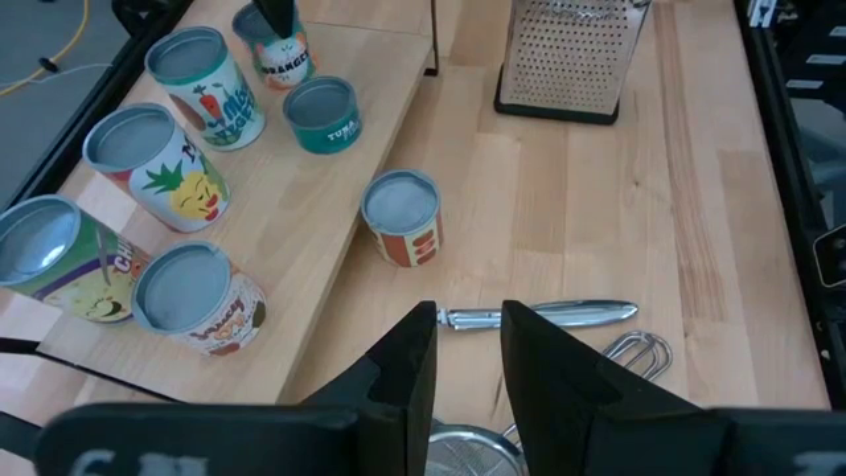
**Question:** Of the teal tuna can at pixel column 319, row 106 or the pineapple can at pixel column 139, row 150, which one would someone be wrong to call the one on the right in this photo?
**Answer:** The pineapple can.

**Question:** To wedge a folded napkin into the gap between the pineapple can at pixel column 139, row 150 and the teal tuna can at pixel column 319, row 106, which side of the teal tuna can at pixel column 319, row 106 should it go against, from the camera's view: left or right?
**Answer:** Left.

